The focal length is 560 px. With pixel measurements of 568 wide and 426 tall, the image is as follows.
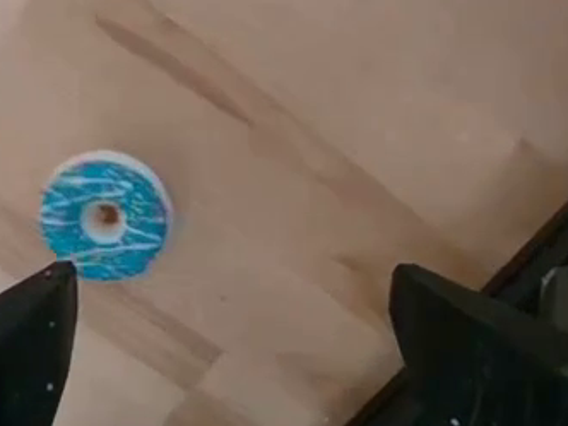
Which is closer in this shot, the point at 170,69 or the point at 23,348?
the point at 23,348

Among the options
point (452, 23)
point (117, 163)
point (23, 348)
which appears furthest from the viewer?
point (452, 23)

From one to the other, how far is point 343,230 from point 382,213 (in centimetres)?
1.6

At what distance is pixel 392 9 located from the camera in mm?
201

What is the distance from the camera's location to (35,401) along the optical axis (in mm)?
80

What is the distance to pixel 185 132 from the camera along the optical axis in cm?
20.4

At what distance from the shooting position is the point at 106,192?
0.607 feet

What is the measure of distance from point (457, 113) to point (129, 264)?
0.133 metres

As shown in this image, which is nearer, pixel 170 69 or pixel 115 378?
pixel 170 69

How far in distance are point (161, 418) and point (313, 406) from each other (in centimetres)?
6.7

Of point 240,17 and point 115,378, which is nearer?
point 240,17

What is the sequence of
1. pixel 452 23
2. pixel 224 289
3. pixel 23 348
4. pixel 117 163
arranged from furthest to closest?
1. pixel 224 289
2. pixel 452 23
3. pixel 117 163
4. pixel 23 348

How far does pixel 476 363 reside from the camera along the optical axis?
8.6 centimetres

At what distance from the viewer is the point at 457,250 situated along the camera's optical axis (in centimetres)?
23.5

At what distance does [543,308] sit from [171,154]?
0.491ft

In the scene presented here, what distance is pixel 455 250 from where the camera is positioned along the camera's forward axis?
0.769ft

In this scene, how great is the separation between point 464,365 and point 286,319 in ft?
0.492

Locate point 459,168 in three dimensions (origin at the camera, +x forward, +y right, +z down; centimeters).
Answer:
(22.4, 6.5, -1.7)

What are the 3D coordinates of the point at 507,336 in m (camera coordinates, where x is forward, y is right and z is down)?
(0.078, 0.029, 0.016)

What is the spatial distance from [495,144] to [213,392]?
5.99 inches

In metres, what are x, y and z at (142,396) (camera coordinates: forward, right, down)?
(0.238, -0.062, 0.080)

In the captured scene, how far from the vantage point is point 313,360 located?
0.243 metres

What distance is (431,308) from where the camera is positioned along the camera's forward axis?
3.81 inches
